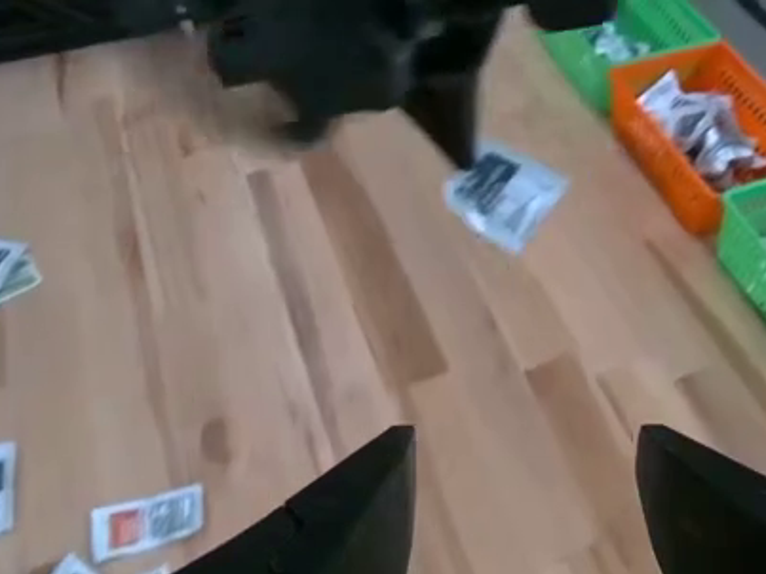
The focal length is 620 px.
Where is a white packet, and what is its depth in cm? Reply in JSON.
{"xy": [134, 525], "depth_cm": 35.1}
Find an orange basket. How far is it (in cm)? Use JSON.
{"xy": [713, 69], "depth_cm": 51.8}
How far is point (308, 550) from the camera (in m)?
0.06
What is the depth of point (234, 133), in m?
0.52
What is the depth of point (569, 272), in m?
0.45
